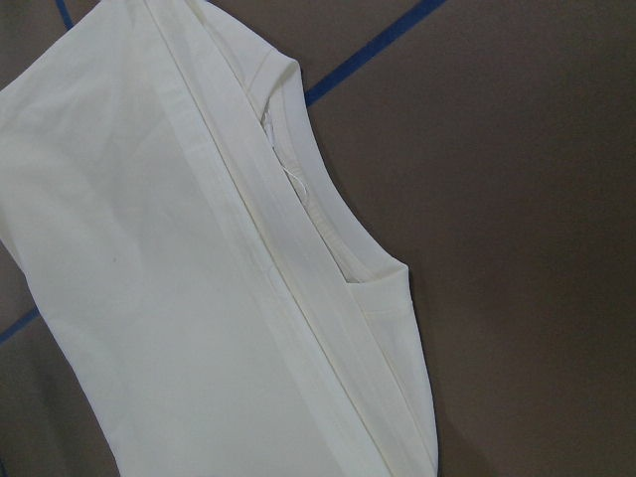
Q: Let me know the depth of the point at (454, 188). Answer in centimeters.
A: roughly 27.7 cm
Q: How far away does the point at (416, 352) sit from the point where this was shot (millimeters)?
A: roughly 294 mm
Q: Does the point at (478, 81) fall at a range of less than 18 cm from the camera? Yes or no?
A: no
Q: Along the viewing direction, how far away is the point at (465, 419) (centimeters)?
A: roughly 28.1 cm
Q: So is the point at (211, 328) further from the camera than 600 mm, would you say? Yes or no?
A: no
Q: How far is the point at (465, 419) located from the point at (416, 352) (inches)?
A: roughly 1.9 in
